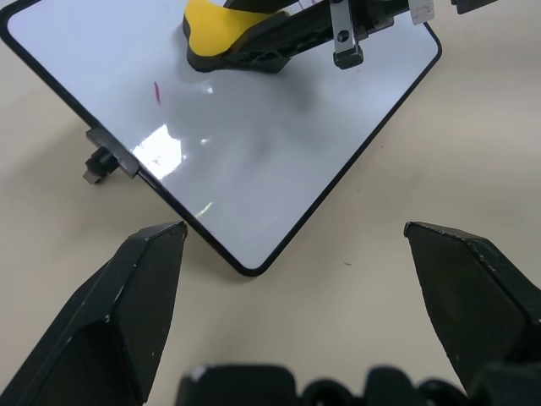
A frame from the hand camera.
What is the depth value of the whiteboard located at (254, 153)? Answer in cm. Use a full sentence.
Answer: Along the camera's viewing axis, the whiteboard located at (254, 153) is 20.0 centimetres out.
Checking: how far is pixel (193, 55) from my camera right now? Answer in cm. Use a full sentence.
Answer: Pixel (193, 55) appears at a camera distance of 19.0 centimetres.
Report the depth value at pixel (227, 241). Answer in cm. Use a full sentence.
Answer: From where the picture was taken, pixel (227, 241) is about 18.4 centimetres away.
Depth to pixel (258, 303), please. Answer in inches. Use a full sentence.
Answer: Pixel (258, 303) appears at a camera distance of 7.2 inches.
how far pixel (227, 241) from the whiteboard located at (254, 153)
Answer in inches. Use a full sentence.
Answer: The distance of pixel (227, 241) from the whiteboard located at (254, 153) is about 2.2 inches.
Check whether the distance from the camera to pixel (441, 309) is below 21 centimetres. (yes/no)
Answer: yes
